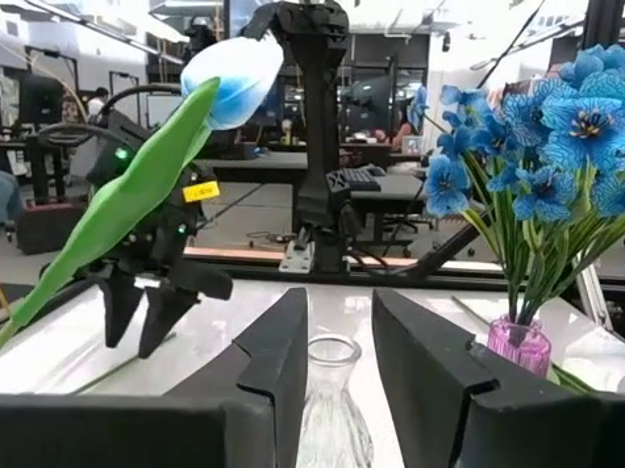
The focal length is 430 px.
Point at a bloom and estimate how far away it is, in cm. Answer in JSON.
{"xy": [242, 59], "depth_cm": 17.7}
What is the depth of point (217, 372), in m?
0.07
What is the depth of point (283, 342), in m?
0.07
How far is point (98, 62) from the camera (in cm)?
500.8
